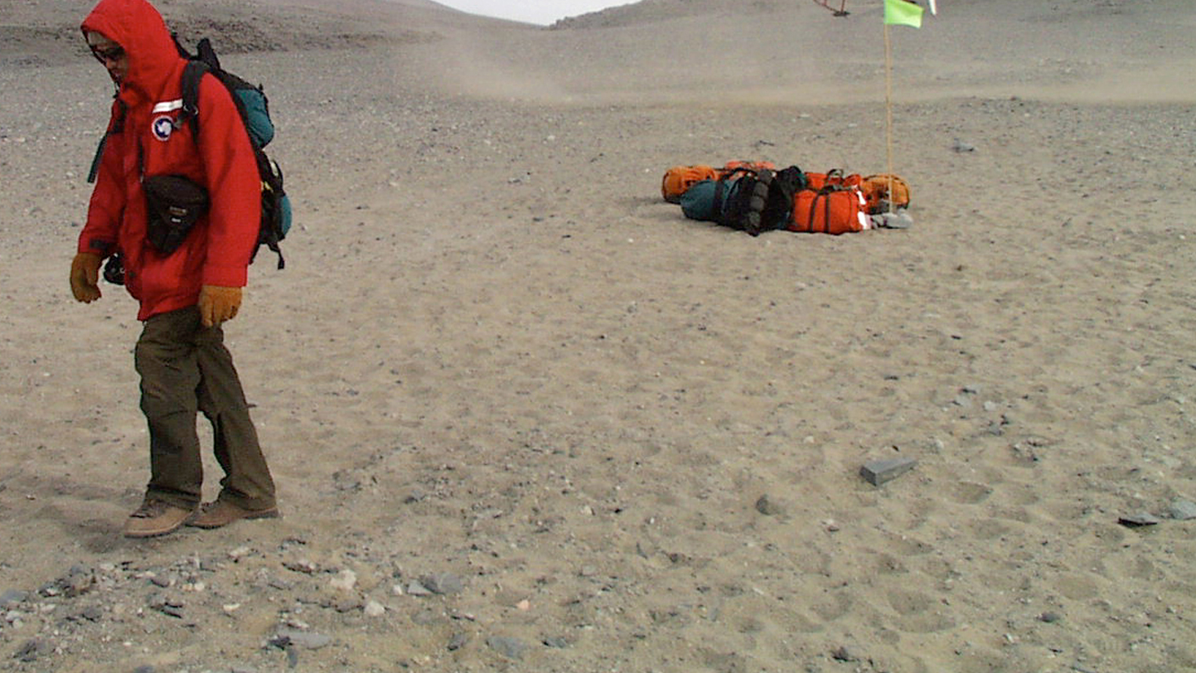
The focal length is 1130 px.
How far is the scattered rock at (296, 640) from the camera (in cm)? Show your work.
Edge pixels: (270, 638), (331, 641)
True size ≈ 17.1 cm
Size in the image = sqrt((331 - 270)^2 + (641 - 638)^2) = 61 px
Distance from the camera = focal length * true size / size in the image = 1130 * 17.1 / 61 = 316.8 cm
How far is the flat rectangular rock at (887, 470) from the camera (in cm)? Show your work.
Edge pixels: (859, 472), (914, 466)
True size ≈ 21.8 cm
Size in the image = sqrt((914 - 859)^2 + (472 - 466)^2) = 55 px
Distance from the camera = focal length * true size / size in the image = 1130 * 21.8 / 55 = 447.9 cm
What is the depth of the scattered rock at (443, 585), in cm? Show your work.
Edge pixels: (420, 583), (462, 583)
True size ≈ 13.1 cm
Size in the image = 462 - 420 = 42 px
Distance from the camera = focal length * true size / size in the image = 1130 * 13.1 / 42 = 352.5 cm
